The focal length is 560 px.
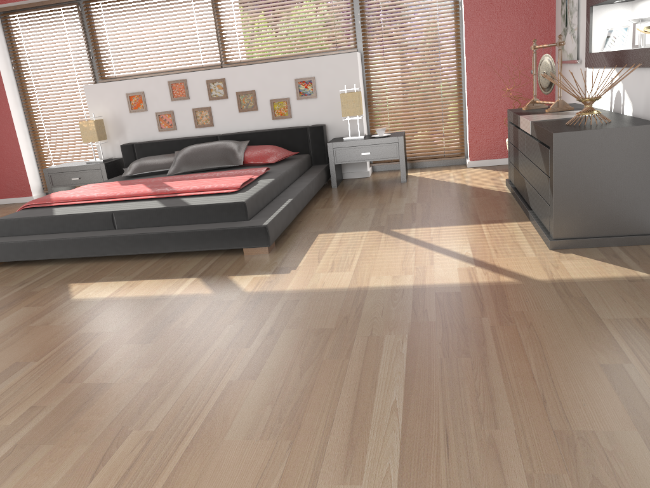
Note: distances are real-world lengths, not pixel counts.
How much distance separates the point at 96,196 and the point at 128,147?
1868mm

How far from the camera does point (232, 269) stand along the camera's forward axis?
3.25 m

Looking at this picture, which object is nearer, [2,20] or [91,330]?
[91,330]

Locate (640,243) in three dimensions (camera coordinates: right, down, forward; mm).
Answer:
(1616, -5, 2881)

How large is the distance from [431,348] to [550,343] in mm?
420

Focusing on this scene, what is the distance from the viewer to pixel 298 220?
4.20 meters

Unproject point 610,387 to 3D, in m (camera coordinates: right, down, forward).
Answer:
(0.87, 0.44, 1.71)

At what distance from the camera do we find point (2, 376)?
7.33 feet

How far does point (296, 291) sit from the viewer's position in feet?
9.16

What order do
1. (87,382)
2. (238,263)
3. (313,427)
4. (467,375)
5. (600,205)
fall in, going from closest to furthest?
(313,427) → (467,375) → (87,382) → (600,205) → (238,263)

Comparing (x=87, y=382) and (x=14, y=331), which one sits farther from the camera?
(x=14, y=331)

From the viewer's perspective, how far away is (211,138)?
5.63m

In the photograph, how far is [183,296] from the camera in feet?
9.51

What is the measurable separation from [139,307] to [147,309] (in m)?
0.07

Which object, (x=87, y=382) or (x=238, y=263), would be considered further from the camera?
(x=238, y=263)

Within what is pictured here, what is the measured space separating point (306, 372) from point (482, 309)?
825 mm

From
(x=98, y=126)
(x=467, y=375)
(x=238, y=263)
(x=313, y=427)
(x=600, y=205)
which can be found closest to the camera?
(x=313, y=427)

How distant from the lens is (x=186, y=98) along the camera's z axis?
5742 millimetres

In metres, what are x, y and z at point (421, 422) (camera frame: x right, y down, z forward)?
(0.28, 0.52, 1.64)

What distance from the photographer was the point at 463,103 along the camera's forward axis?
5605mm

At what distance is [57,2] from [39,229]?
335cm

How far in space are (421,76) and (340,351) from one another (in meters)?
4.10

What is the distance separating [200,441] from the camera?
1672mm
